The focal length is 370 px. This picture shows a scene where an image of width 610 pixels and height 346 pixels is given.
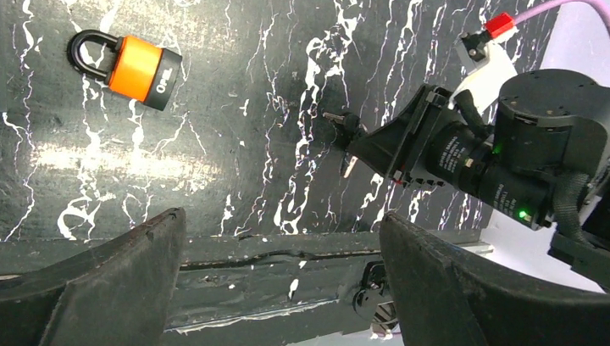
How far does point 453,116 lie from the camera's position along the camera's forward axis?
0.345 meters

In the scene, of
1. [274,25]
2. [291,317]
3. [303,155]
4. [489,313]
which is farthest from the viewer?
[291,317]

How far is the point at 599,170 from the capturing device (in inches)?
9.65

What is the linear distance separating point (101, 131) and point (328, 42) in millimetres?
237

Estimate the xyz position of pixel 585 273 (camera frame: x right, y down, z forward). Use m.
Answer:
(0.190, 0.068, 0.254)

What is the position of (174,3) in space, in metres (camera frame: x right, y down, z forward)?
(-0.103, -0.134, 0.284)

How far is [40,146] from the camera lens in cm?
25.3

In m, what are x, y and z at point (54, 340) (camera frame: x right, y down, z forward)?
(-0.047, 0.031, 0.065)

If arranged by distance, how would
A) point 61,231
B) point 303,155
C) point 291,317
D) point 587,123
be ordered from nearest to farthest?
point 587,123 < point 61,231 < point 303,155 < point 291,317

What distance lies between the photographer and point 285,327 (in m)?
0.461

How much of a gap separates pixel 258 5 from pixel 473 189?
0.248m

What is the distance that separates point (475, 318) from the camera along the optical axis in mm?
78

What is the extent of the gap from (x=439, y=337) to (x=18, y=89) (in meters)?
0.287

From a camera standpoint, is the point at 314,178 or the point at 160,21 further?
the point at 314,178

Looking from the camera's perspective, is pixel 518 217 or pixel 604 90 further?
pixel 518 217

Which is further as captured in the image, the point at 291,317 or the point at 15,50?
the point at 291,317

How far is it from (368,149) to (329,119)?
55mm

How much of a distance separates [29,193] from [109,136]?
0.070m

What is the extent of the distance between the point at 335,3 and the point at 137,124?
231 millimetres

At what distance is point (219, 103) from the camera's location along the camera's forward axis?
33.0 centimetres

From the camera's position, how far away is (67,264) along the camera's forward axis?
8.7 centimetres

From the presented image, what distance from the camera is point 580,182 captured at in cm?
24.6

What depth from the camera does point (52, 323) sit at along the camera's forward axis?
65mm
